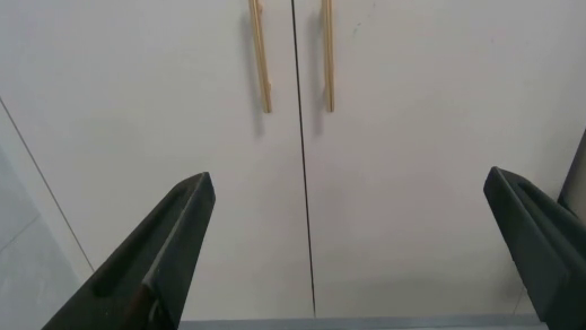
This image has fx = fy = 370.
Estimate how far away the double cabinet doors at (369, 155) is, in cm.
51.3
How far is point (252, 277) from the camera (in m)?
0.64
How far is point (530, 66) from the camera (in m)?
0.44
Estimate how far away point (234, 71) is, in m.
0.44
